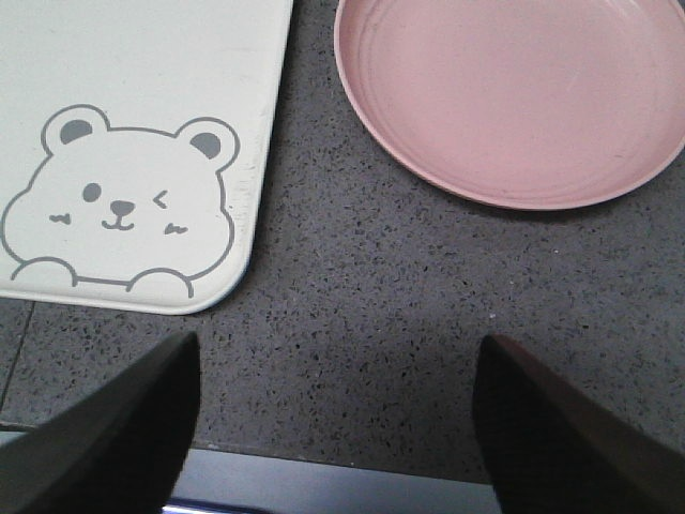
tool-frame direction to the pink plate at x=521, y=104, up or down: up
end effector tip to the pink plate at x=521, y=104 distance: 235 millimetres
